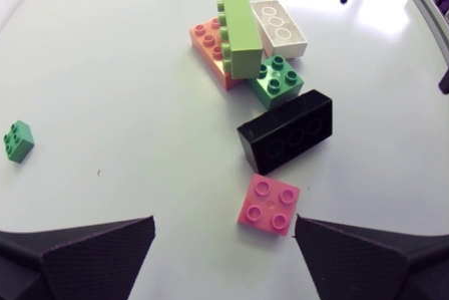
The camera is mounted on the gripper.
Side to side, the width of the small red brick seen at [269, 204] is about 0.03m.
